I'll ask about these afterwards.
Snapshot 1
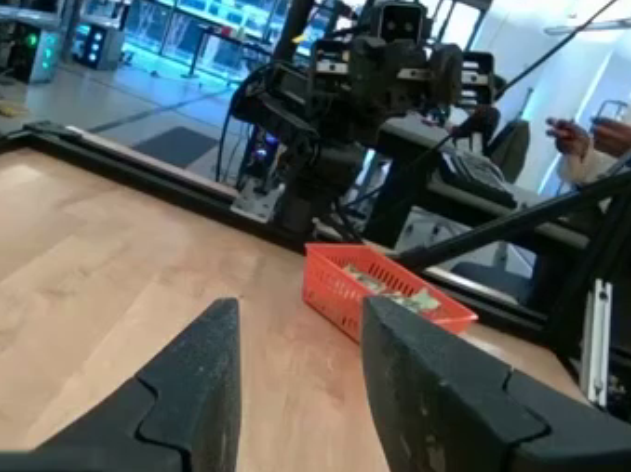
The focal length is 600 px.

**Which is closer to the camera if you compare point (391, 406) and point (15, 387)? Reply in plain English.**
Of the two, point (391, 406) and point (15, 387), the one nearest the camera is point (391, 406).

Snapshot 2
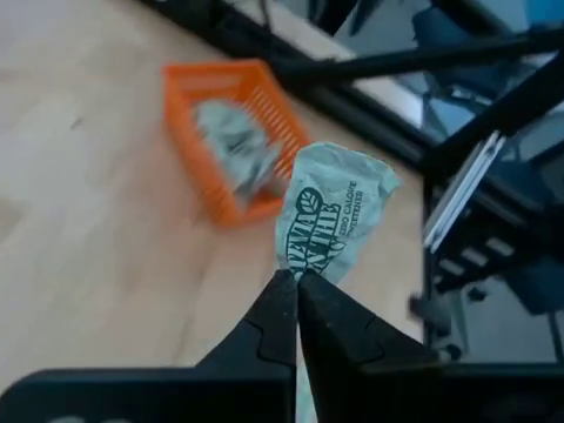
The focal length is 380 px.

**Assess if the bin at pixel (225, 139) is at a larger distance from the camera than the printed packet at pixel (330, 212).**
Yes

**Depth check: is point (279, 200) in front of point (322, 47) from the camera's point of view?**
Yes

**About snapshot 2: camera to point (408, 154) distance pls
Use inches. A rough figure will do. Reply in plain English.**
The estimated depth of point (408, 154) from the camera is 21 inches.

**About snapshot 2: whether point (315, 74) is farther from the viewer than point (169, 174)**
Yes

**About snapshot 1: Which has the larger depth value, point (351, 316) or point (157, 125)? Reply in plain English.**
Checking point (351, 316) against point (157, 125), the farther from the camera turns out to be point (157, 125).

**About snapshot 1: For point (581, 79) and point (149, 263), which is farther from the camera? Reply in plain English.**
Looking at point (581, 79) and point (149, 263), the one further back is point (581, 79).

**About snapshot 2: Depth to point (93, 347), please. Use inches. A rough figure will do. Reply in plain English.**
The image puts point (93, 347) at a depth of 10 inches.

